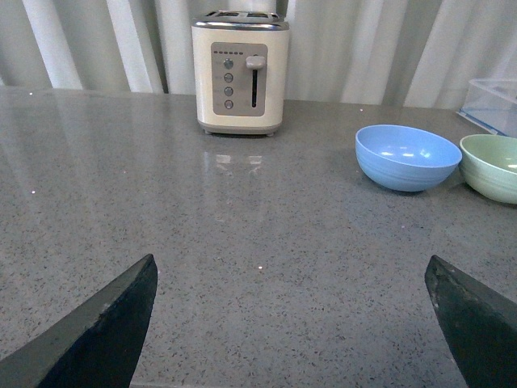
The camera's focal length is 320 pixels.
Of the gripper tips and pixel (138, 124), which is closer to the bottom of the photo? the gripper tips
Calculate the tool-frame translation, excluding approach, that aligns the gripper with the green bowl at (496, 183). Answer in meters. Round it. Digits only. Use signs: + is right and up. (0.28, -0.11)
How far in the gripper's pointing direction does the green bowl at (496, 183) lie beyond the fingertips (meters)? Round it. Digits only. 0.27
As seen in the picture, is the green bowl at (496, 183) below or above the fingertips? above
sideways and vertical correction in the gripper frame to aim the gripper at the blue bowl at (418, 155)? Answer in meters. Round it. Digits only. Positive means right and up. (0.22, -0.11)
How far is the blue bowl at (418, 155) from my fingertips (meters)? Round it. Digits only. 0.43
